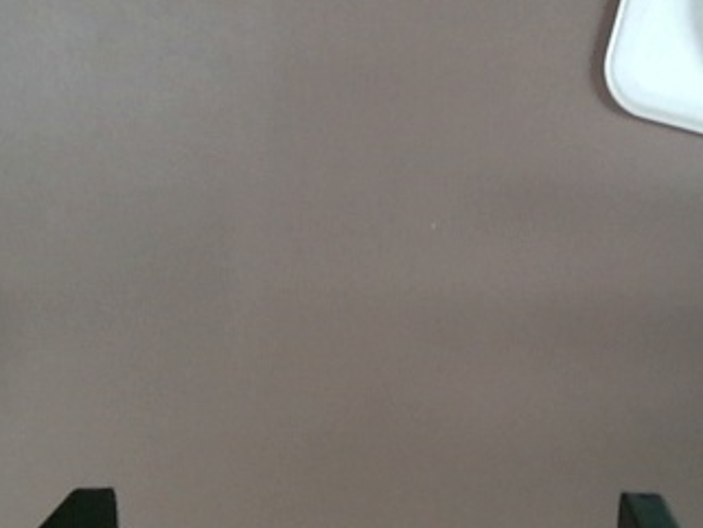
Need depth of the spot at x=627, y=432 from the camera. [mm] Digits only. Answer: 599
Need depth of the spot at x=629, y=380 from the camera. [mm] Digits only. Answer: 593
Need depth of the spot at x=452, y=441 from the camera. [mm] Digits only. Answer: 602
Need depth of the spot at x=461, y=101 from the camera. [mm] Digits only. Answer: 560
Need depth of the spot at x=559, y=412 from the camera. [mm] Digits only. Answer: 597
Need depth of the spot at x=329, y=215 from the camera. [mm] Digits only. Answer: 575
